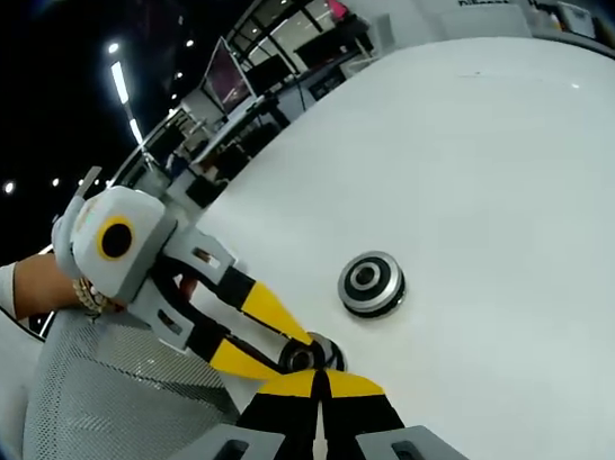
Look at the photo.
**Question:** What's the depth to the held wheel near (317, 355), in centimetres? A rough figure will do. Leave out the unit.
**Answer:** 13

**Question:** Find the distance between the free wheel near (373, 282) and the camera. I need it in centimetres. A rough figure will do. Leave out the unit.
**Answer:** 14

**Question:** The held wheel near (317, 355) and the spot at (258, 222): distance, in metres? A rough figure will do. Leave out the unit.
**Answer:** 0.23

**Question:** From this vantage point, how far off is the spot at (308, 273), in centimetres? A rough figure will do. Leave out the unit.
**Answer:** 21

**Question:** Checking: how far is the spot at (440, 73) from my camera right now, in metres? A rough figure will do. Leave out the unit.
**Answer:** 0.36

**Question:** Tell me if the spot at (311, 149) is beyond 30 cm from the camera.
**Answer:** yes

